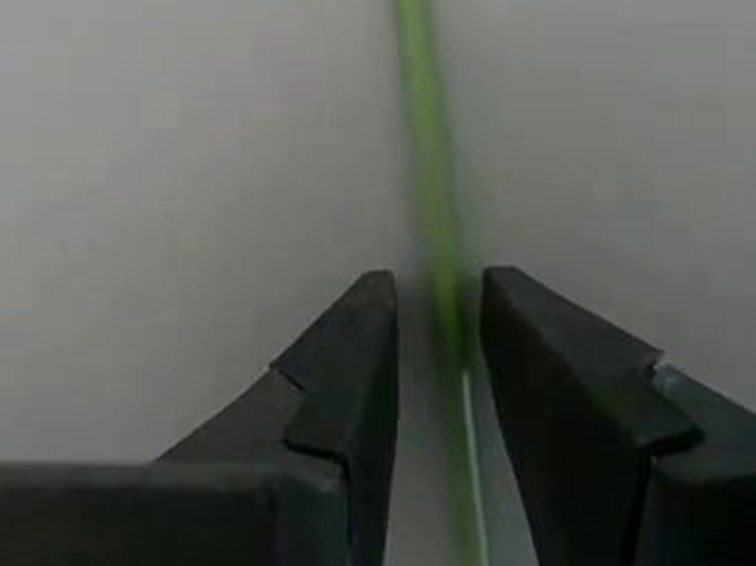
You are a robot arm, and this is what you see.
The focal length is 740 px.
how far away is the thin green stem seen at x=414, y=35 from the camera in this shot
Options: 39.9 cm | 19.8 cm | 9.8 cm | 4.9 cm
9.8 cm
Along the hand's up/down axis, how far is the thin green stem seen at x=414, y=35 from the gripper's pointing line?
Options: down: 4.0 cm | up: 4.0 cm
up: 4.0 cm
